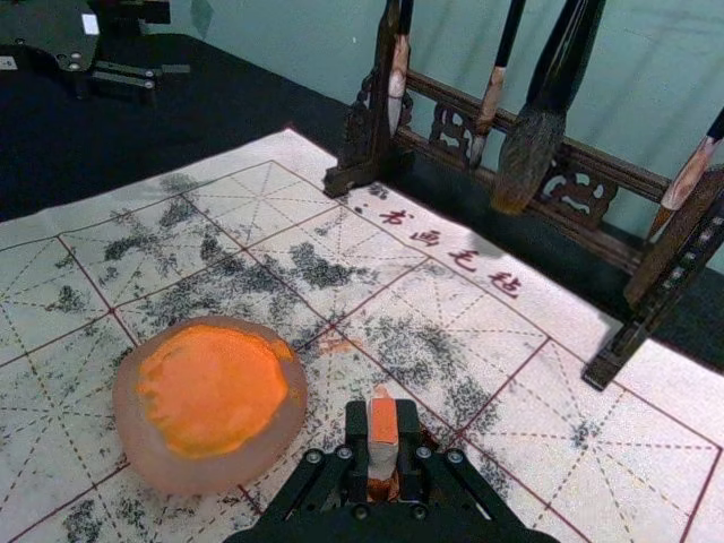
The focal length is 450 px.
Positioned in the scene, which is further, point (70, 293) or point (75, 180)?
point (75, 180)

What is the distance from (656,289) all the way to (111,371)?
30.1 cm

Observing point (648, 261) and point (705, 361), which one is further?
point (705, 361)

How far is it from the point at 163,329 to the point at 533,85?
10.14 inches

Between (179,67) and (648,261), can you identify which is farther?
(179,67)

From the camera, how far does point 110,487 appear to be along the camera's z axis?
0.204 meters

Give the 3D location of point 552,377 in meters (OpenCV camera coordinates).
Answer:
(0.114, 0.062, 0.262)

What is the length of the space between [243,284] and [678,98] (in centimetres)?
34.1

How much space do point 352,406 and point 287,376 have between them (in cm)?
8.1

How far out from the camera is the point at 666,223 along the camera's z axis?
0.775 feet

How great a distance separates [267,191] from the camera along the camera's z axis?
0.394 m

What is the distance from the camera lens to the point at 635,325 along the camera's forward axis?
0.238 meters

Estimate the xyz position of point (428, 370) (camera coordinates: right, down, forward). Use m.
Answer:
(0.040, 0.058, 0.262)

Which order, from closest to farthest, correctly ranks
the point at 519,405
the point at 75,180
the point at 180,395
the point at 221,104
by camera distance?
the point at 180,395
the point at 519,405
the point at 75,180
the point at 221,104

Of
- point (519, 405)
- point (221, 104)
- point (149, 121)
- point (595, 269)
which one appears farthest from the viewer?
point (221, 104)

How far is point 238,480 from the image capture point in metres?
0.201

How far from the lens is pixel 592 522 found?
0.668 ft

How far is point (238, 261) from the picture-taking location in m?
0.323

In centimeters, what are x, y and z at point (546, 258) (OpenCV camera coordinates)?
(14.5, -1.0, 34.3)

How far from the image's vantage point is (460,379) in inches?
10.14

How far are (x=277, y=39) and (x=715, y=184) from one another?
541 mm

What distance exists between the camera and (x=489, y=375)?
26.0cm

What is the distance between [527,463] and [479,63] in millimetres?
350
